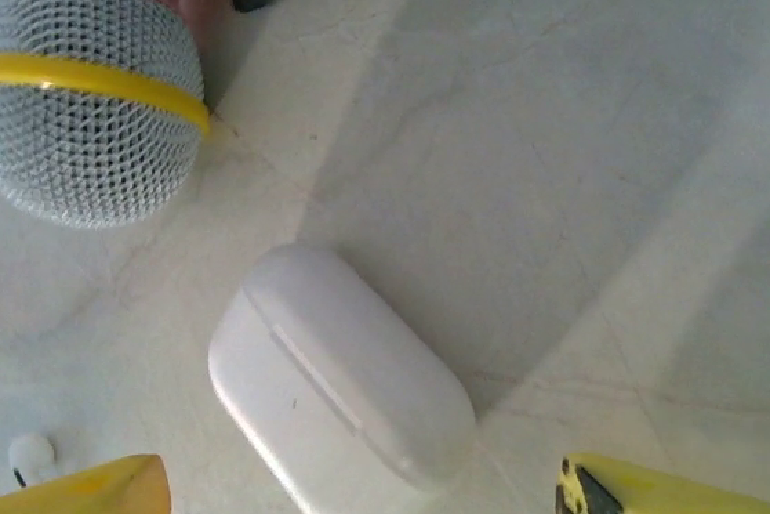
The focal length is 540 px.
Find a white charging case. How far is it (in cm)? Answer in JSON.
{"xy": [360, 420], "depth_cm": 9.8}
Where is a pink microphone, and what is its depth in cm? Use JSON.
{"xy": [77, 82], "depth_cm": 10.2}
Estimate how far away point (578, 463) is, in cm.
8.4
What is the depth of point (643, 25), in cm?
8.6
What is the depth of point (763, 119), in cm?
7.9
